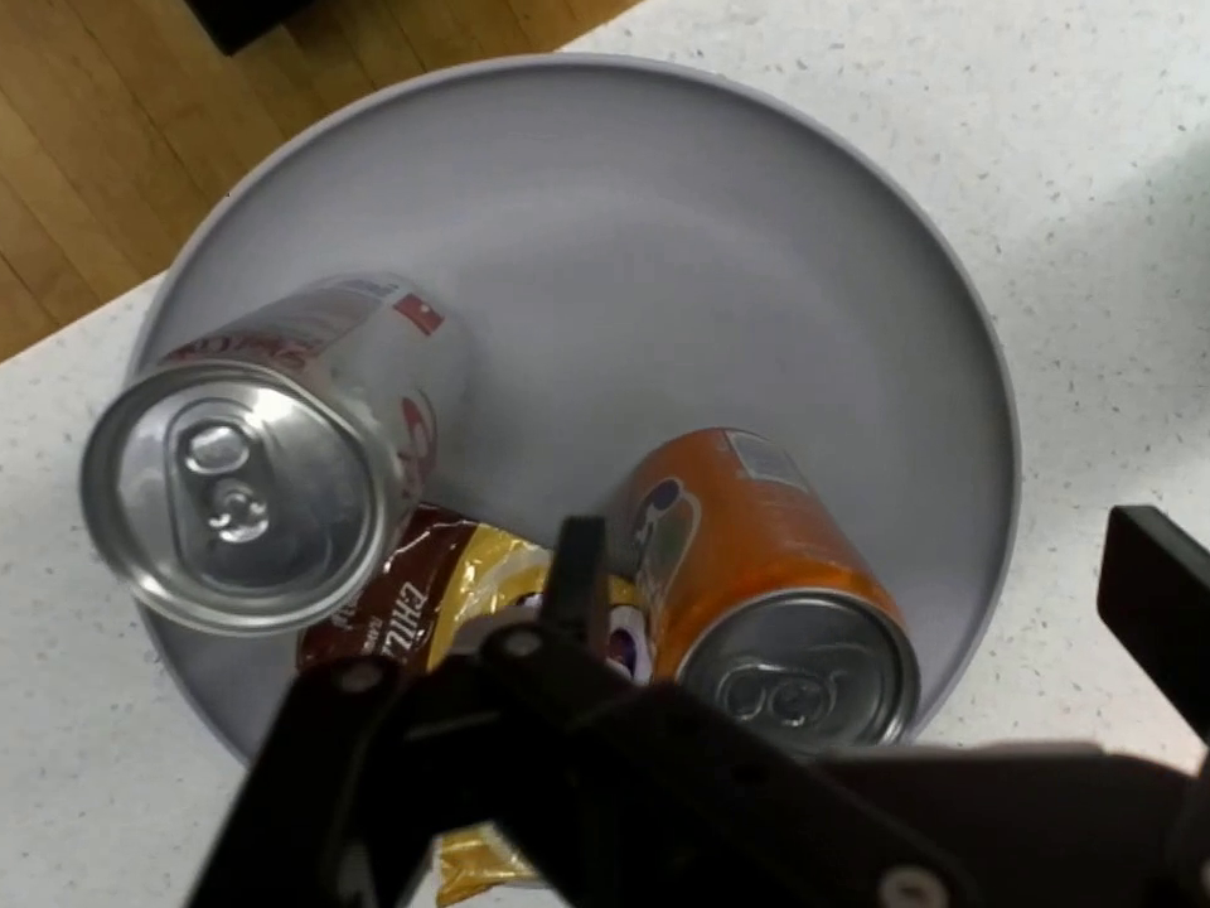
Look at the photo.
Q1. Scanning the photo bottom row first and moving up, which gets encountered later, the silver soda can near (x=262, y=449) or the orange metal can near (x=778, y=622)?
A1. the silver soda can

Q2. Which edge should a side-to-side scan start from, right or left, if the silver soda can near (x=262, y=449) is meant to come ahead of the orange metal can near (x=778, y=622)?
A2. left

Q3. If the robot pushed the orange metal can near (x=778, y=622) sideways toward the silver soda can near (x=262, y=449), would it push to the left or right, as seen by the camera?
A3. left

